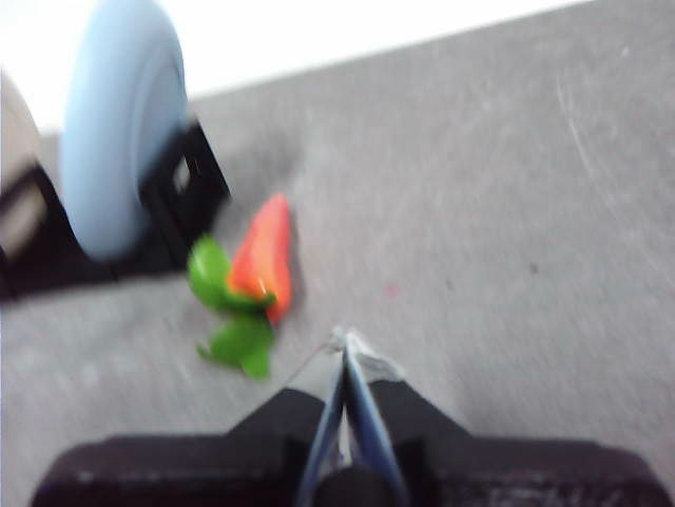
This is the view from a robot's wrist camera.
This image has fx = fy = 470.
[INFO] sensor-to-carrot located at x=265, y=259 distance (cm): 31.9
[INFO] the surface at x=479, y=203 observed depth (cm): 36.4
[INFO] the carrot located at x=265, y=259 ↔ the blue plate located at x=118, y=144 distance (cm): 11.4
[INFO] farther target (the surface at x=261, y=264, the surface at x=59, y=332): surface at x=59, y=332
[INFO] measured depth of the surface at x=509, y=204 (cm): 35.4
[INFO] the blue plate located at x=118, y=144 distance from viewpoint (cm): 29.5
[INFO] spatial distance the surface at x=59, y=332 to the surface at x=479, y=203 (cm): 33.2
